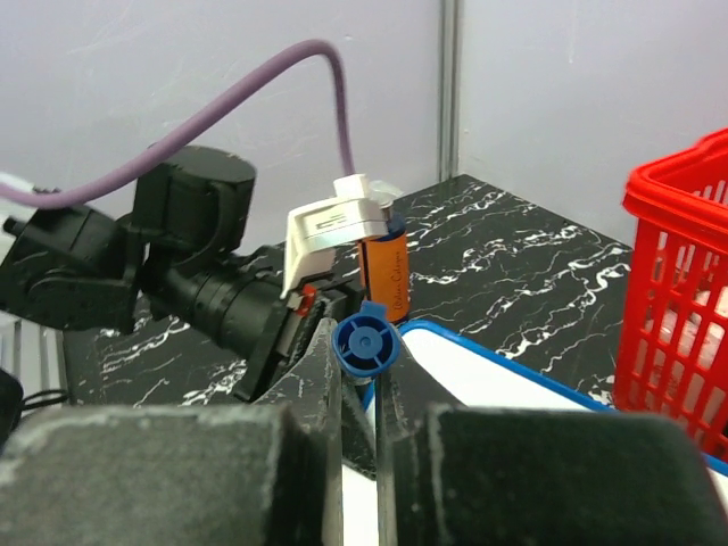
distance from the blue marker located at (x=366, y=344) to the point at (x=387, y=168)? Give it in centimeters.

75.1 centimetres

distance from the point at (x=493, y=130) to the point at (x=405, y=183)? Give it in centimeters.

18.2 centimetres

distance from the point at (x=560, y=266) to the point at (x=217, y=29)? Give it in centimeters.

55.6 centimetres

distance from the point at (x=404, y=121) to the point at (x=165, y=29)? Give it in centimeters.

40.0 centimetres

